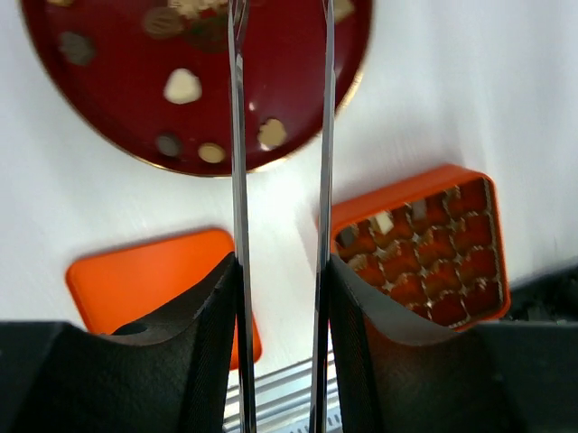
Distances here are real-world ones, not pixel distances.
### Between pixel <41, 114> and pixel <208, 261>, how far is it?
~21.8 cm

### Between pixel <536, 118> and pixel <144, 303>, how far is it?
~50.3 cm

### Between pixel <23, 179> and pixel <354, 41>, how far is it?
~35.4 cm

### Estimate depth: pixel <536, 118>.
~40.7 cm

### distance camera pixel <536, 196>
~43.9 cm

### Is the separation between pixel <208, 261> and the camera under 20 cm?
no

